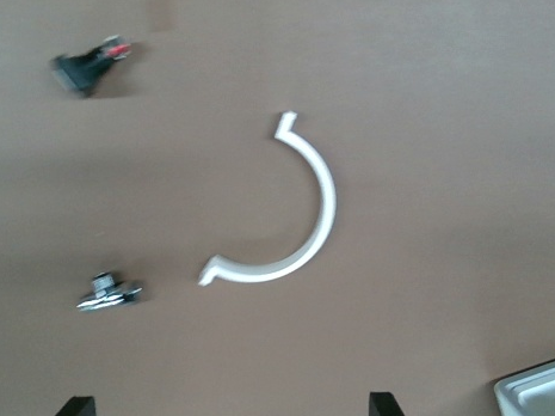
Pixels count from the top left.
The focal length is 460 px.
- depth to the spot at <314, 183>: 47.4 cm.
- depth to the spot at <185, 348>: 50.8 cm.
- depth to the spot at <547, 310>: 52.7 cm.
- depth to the spot at <106, 314>: 49.3 cm.
- depth to the spot at <368, 83>: 45.4 cm.
